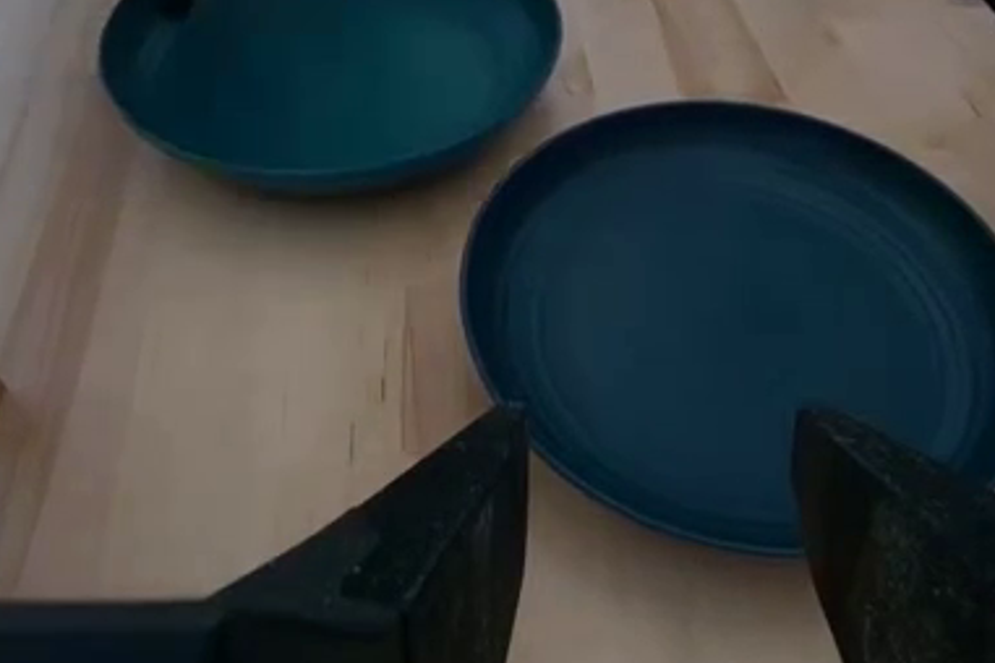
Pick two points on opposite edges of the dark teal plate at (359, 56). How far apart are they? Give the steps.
Real span ≈ 19.3 cm
Edges: (100, 56), (554, 56)
Apparent span = 554 − 100 = 454 px
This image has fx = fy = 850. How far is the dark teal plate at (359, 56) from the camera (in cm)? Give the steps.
Depth = focal length × real span / apparent span = 850 × 19.3 / 454 = 36.1 cm
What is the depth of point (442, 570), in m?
0.066
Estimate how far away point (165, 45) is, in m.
0.380
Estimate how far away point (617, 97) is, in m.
0.405
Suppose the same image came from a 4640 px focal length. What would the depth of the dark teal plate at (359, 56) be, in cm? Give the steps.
Depth = focal length × real span / apparent span = 4640 × 19.3 / 454 = 197.3 cm
